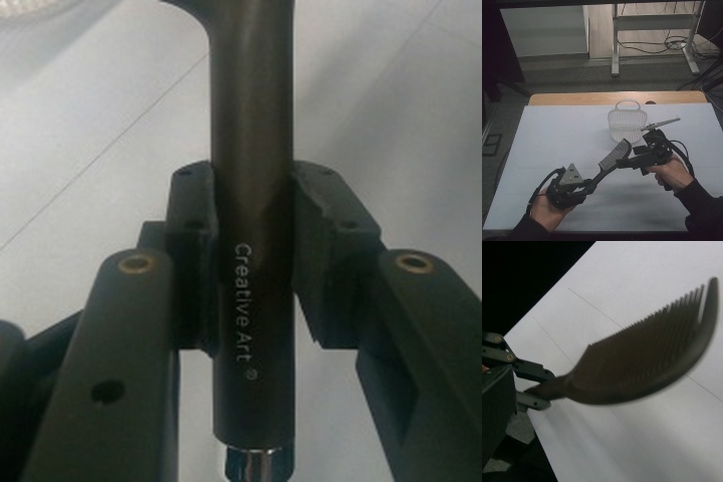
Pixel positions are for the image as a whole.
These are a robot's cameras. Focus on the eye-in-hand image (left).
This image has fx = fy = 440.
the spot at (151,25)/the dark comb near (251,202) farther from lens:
The spot at (151,25)
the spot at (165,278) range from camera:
7.6cm
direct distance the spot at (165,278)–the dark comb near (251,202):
2.8cm
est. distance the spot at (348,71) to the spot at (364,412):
19.0cm
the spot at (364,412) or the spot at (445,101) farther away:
The spot at (445,101)
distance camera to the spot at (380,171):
23.3cm
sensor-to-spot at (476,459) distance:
5.0cm
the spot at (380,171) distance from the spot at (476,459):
19.8cm
